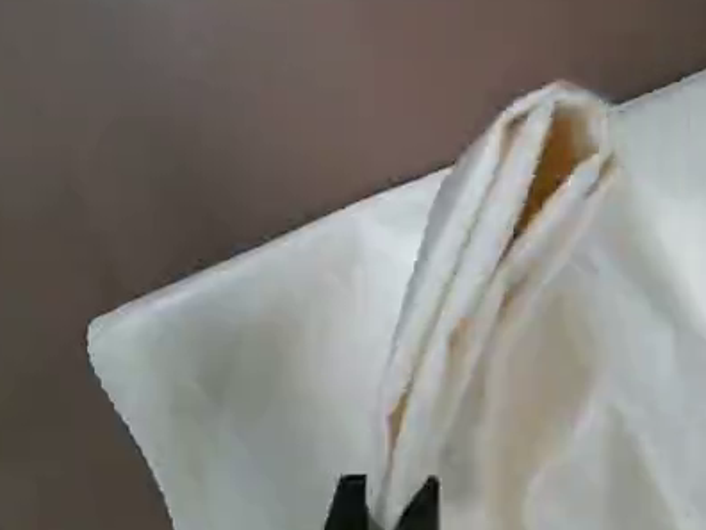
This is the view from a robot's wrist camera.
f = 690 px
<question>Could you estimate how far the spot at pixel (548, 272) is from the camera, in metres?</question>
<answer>0.127m</answer>
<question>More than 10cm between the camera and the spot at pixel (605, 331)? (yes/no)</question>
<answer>yes</answer>
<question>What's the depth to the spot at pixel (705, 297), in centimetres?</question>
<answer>29.1cm</answer>
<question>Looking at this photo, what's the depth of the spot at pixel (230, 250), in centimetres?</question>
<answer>38.5cm</answer>
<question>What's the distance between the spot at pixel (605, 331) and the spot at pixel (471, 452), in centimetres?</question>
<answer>9.7cm</answer>
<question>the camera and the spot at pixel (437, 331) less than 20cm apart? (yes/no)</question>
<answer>yes</answer>
